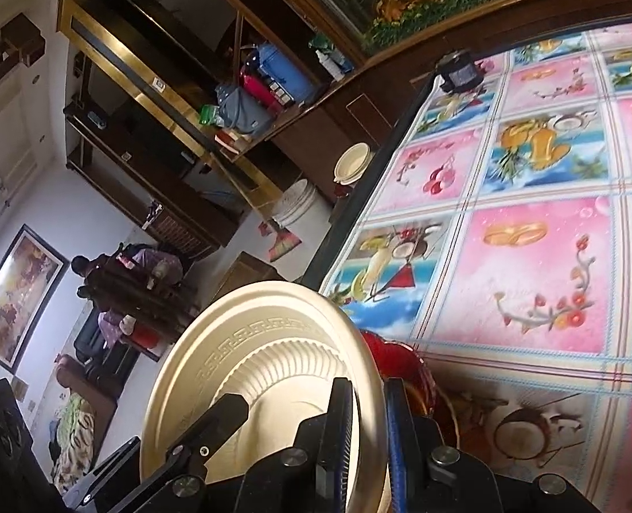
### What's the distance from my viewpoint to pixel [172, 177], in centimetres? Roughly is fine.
363 cm.

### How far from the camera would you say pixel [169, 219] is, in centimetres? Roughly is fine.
388 cm.

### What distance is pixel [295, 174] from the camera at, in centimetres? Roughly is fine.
224 cm.

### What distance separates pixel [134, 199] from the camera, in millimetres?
4538 mm.

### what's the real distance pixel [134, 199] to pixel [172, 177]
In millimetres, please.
1362 mm.

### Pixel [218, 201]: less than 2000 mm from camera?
No.

